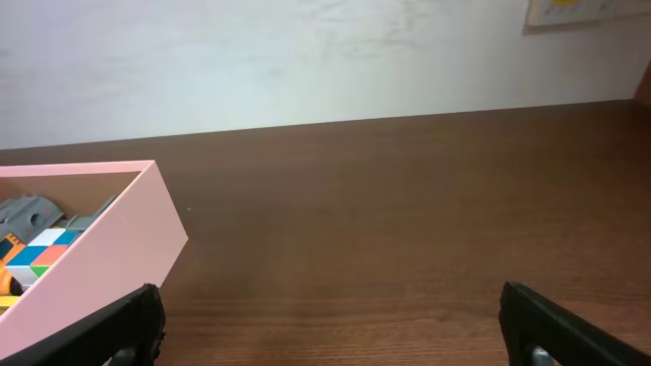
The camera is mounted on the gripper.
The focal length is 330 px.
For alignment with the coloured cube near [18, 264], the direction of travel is left.
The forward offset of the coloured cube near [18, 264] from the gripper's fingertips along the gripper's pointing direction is 156 millimetres.
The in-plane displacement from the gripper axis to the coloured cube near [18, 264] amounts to 266 millimetres left and 114 millimetres down.
